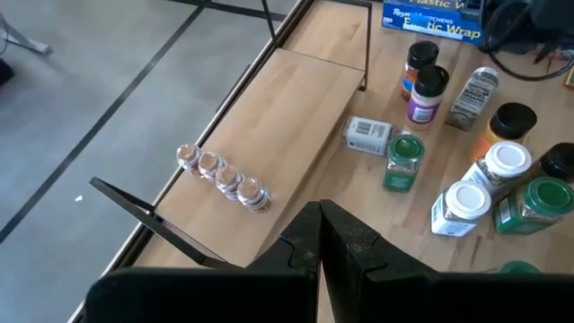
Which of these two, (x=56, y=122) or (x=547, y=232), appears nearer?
(x=547, y=232)

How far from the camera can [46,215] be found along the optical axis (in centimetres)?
171.4

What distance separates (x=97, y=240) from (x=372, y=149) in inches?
64.33

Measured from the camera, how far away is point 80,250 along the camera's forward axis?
154.4cm

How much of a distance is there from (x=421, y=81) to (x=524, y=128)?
0.466ft

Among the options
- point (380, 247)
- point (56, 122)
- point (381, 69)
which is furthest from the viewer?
point (56, 122)

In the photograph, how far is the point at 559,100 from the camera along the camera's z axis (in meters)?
0.48

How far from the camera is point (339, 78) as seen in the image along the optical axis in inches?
21.32

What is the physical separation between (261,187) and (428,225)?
0.845 ft

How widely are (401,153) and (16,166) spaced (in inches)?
100.52

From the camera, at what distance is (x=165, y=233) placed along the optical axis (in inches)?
12.35

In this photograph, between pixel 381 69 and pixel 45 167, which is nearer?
pixel 381 69

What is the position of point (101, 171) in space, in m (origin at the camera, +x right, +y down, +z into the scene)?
(-1.139, 0.064, 1.776)

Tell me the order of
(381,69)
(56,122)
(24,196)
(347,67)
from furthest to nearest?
(56,122)
(24,196)
(381,69)
(347,67)

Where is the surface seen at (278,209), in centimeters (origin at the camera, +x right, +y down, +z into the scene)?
(-1.4, 7.4, 44.5)

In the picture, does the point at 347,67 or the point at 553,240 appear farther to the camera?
the point at 347,67

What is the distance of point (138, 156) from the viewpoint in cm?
176.4

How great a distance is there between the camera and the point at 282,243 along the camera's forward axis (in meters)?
0.07

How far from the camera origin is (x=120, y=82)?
7.052 feet

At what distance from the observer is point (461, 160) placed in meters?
0.47

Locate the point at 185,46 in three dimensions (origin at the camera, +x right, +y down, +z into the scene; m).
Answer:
(-0.763, -0.867, 2.189)

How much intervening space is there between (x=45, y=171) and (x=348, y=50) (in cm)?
214.7

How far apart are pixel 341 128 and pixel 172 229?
35.8 centimetres
